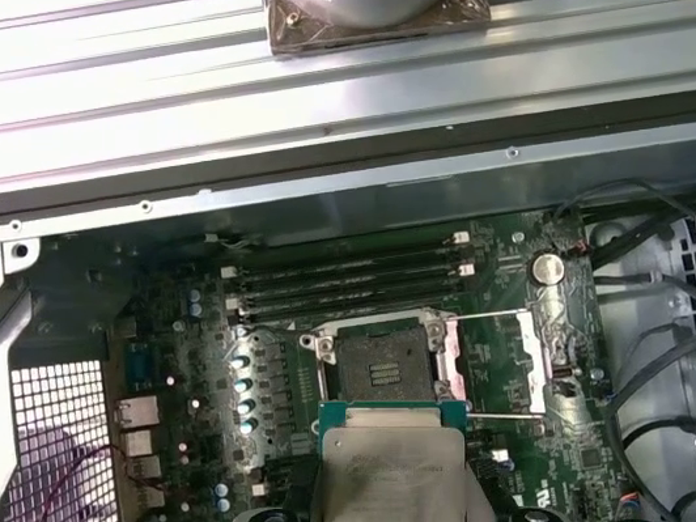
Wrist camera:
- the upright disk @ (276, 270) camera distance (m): no upright disk in view
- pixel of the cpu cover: (504, 361)
